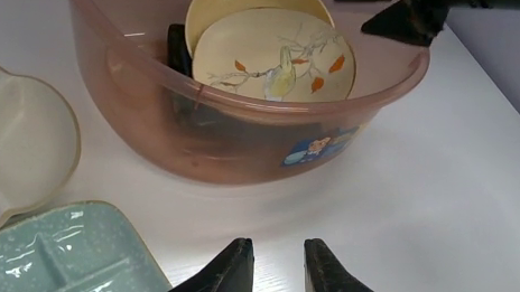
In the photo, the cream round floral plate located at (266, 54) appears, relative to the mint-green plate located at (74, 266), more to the right.
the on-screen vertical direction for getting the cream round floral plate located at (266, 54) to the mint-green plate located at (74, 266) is down
